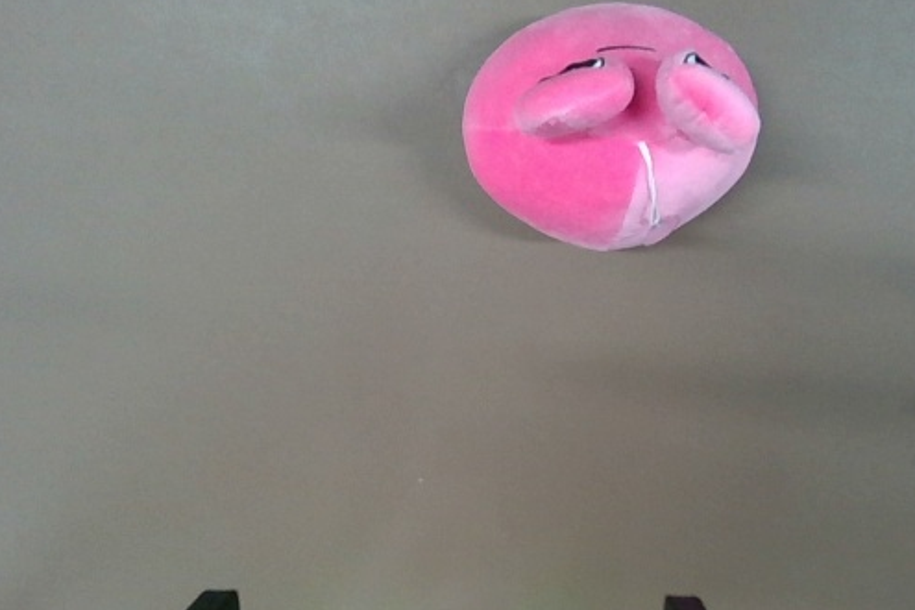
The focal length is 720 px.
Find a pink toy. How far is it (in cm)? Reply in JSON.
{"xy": [612, 117], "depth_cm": 35.9}
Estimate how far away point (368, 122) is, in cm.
53.0
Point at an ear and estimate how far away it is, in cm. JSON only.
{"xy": [572, 102], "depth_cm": 34.7}
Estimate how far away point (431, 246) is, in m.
0.559
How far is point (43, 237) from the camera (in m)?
0.581
